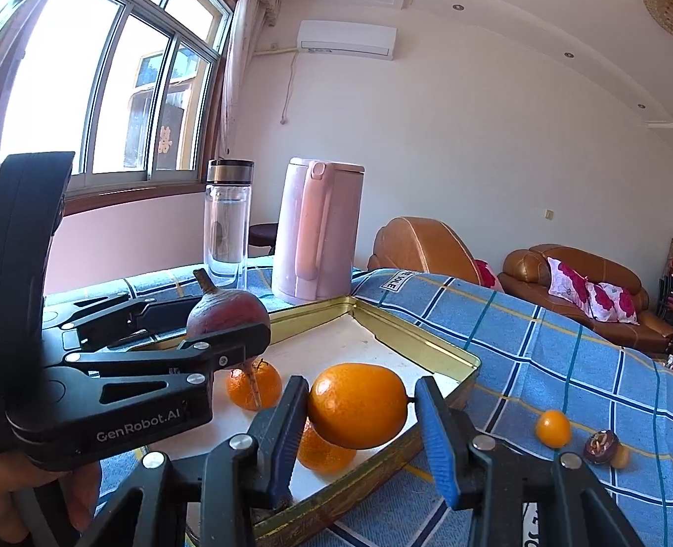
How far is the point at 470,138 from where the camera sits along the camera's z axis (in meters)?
2.269

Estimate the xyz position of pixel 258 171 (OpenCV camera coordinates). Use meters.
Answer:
(-0.681, -0.892, 2.477)

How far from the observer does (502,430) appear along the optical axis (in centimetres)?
23.1

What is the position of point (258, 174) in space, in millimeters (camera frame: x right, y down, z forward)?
(-681, -866, 2485)

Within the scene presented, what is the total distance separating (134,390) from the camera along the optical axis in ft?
0.281

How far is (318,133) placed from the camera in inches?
92.95

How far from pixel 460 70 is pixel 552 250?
1826mm

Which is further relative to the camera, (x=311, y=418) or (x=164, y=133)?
(x=164, y=133)

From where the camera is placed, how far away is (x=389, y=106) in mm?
2254

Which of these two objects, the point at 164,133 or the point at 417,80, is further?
the point at 417,80

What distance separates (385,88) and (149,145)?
1855 mm

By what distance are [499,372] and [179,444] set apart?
35.9 cm

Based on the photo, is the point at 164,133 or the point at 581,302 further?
the point at 581,302

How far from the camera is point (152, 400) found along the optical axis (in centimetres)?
8.2

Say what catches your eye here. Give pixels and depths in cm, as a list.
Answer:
- dark fruit [600, 447]: 16.7 cm
- small orange fruit [552, 427]: 20.4 cm

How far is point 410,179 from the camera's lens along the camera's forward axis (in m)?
2.418

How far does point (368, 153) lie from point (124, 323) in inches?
98.14

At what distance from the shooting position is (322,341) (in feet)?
1.155
